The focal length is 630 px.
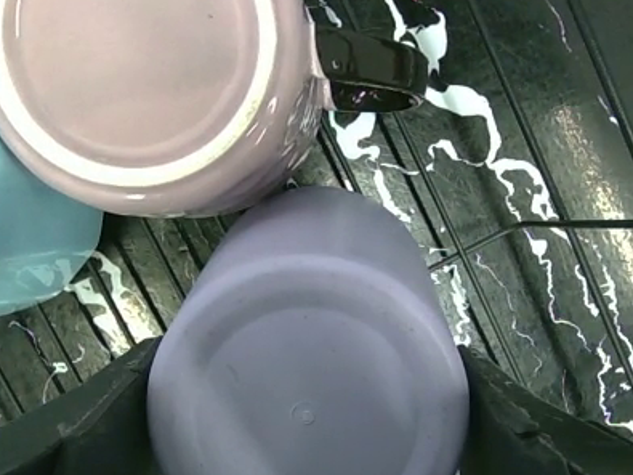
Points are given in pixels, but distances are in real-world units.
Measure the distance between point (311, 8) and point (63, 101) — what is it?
0.448 ft

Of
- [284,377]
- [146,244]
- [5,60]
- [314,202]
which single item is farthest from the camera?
[146,244]

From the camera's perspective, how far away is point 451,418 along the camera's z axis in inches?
4.46

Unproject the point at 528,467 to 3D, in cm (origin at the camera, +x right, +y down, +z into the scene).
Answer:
(3.2, 3.4, 9.1)

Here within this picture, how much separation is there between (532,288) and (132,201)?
0.604ft

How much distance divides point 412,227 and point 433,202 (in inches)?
0.53

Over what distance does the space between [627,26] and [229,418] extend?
0.244 m

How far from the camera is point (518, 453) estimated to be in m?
0.095

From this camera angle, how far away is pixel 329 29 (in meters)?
0.162

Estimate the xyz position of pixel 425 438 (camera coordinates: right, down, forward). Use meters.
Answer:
(0.020, 0.037, 0.113)

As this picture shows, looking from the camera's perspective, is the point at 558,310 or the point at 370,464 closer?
the point at 370,464

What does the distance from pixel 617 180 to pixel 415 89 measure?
0.126m

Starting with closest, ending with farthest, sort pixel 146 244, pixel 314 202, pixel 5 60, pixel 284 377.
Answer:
1. pixel 284 377
2. pixel 5 60
3. pixel 314 202
4. pixel 146 244

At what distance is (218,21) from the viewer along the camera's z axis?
5.95 inches

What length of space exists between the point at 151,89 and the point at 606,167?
0.201 m

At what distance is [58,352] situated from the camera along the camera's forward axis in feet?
0.865

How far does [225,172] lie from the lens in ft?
0.502

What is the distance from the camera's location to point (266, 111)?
5.99 inches

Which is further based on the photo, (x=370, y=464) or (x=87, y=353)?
(x=87, y=353)

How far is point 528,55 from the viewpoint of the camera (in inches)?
10.40

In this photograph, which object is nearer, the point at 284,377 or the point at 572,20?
the point at 284,377

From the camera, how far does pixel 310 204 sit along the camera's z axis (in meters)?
0.172

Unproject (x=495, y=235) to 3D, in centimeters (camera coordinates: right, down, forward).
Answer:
(7.7, -0.1, 26.7)
